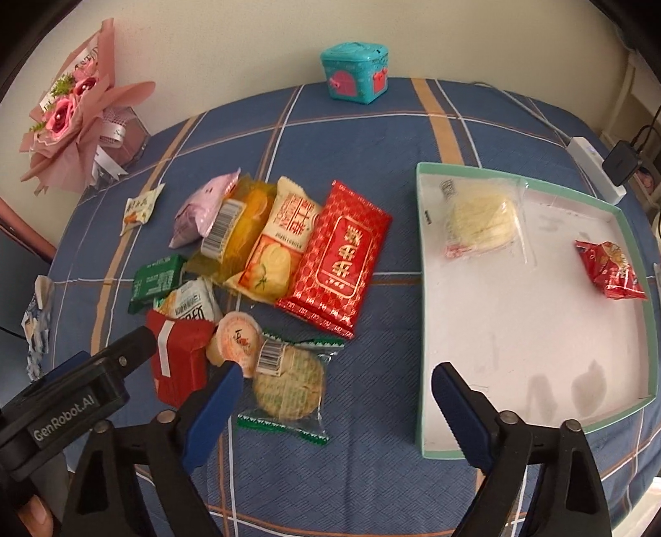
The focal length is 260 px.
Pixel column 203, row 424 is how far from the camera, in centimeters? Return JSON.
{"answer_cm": 7}
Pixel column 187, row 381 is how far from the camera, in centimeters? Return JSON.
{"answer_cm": 16}
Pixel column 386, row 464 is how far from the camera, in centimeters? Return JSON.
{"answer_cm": 14}
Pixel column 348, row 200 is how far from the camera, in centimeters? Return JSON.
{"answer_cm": 21}
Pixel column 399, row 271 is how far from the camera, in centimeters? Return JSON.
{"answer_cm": 20}
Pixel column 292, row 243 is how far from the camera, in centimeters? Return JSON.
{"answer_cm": 19}
